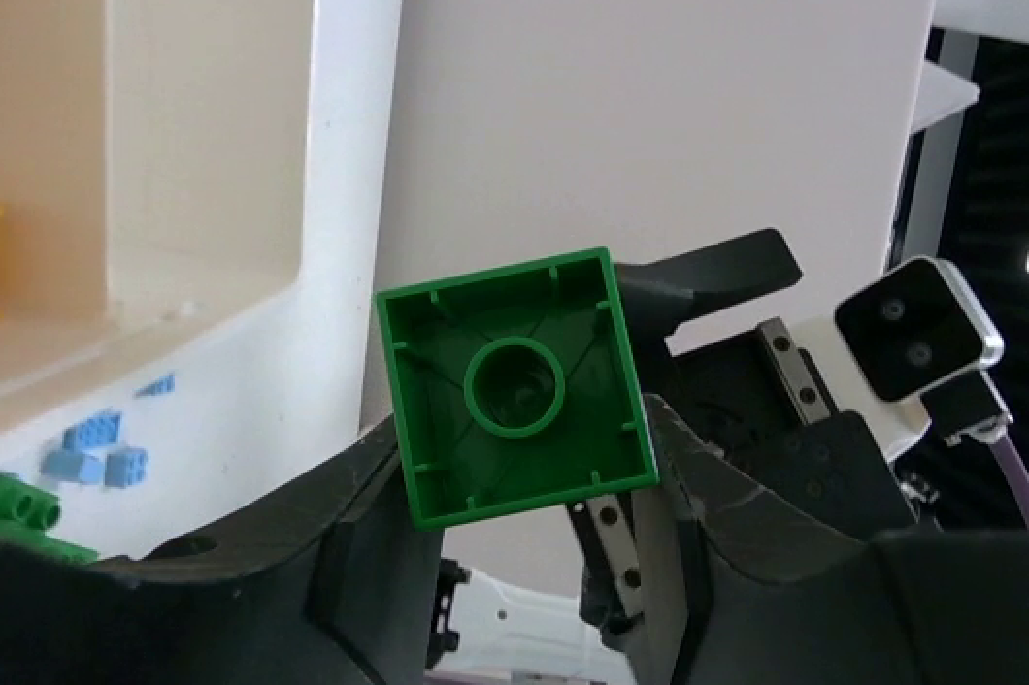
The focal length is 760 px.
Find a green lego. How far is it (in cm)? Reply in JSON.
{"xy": [511, 367], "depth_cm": 11.3}
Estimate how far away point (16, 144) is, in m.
0.212
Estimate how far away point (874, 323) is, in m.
0.270
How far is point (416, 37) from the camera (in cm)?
78.5
